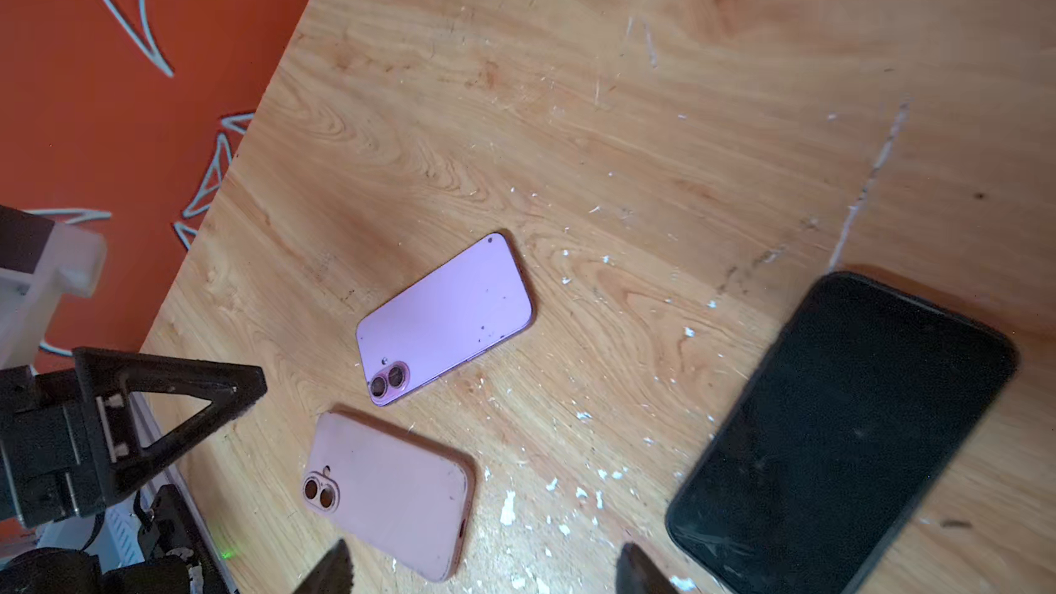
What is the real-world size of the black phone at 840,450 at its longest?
0.149 m
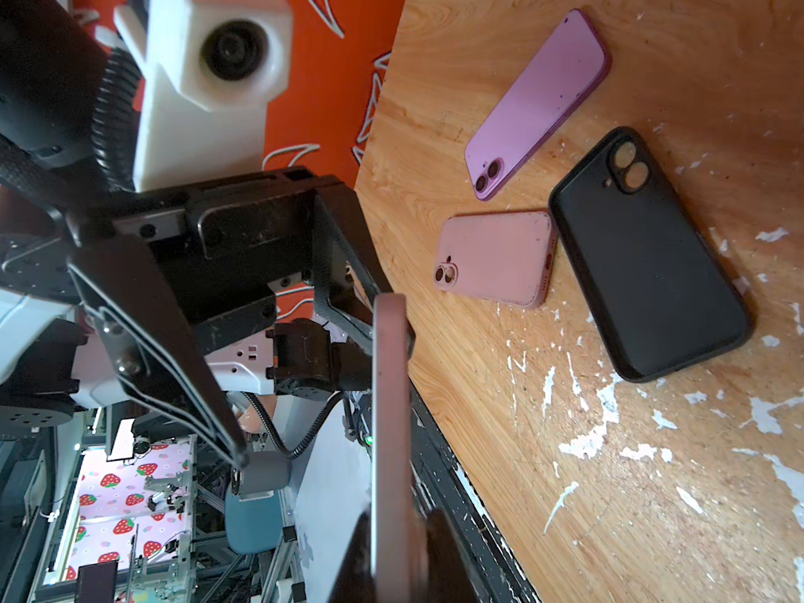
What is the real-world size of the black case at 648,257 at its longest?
0.154 m
